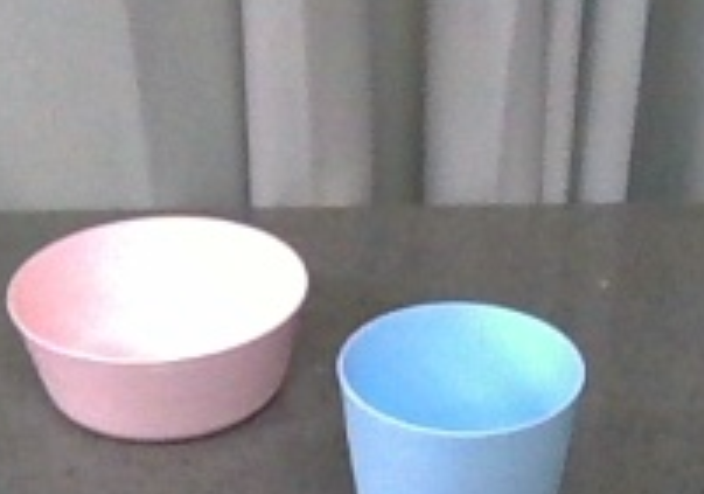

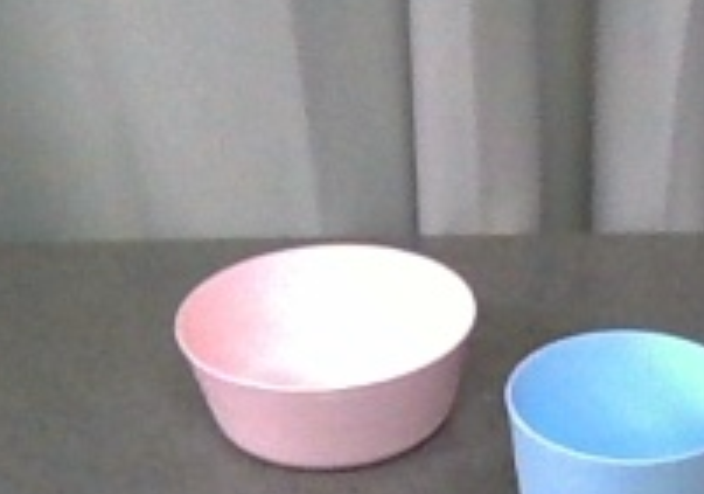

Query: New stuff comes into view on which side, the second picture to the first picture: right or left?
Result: Right
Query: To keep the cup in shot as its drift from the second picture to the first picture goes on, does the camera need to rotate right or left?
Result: Left
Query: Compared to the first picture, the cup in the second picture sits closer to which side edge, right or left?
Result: Right
